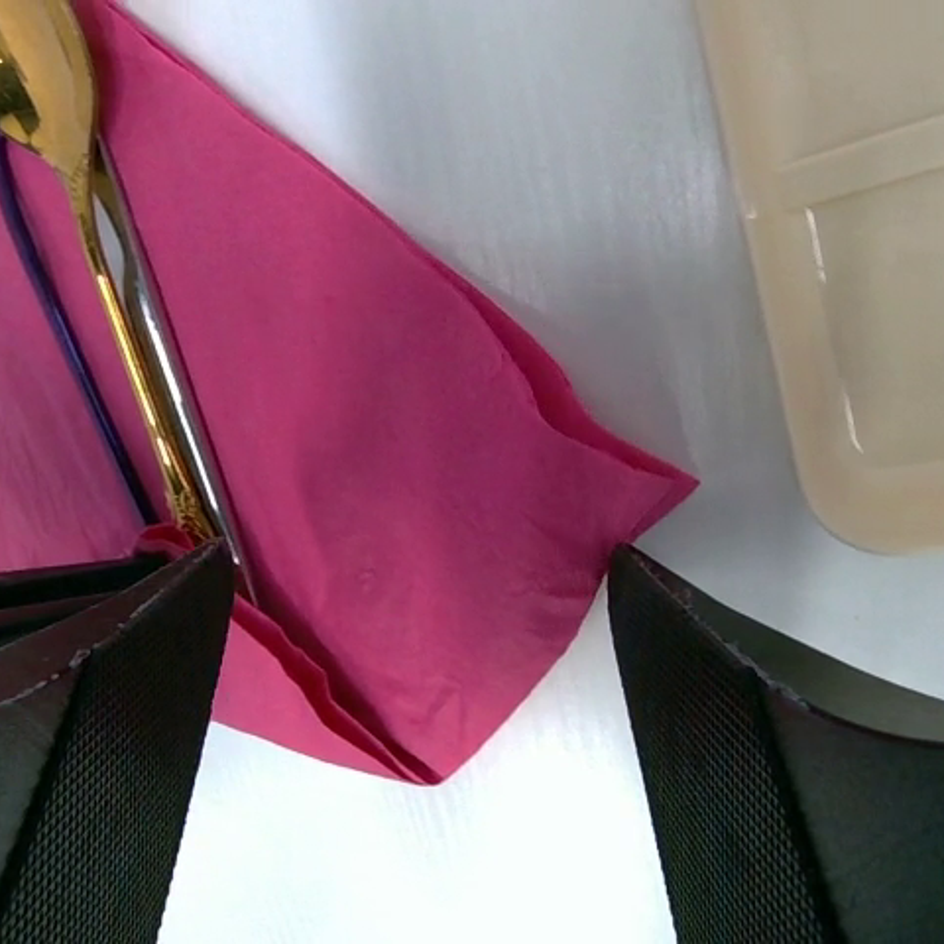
Prompt: To place the napkin at pixel (x=433, y=496) at the gold spoon at pixel (x=12, y=54), which direction across the image would it travel, left or right?
Response: left

Prompt: If the gripper travels 20 centimetres the way it's pointing, do its fingertips pass the point level with the gold spoon at pixel (x=12, y=54)? Yes or no?
Response: Yes

Prompt: Which vertical direction in the frame gets the gold spoon at pixel (x=12, y=54) over to the napkin at pixel (x=433, y=496)?
Response: down

